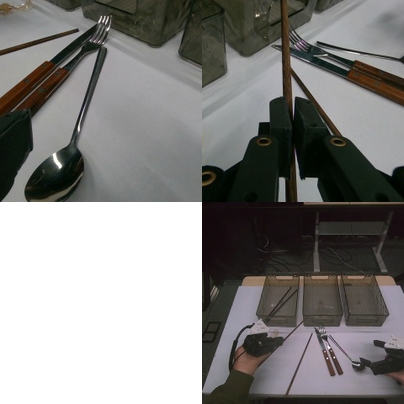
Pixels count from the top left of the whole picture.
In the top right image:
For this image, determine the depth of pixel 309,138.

3.0 inches

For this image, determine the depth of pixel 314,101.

8.6 inches

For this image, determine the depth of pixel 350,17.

13.9 inches

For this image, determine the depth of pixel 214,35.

6.0 inches

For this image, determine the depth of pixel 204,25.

5.4 inches

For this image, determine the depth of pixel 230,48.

9.1 inches

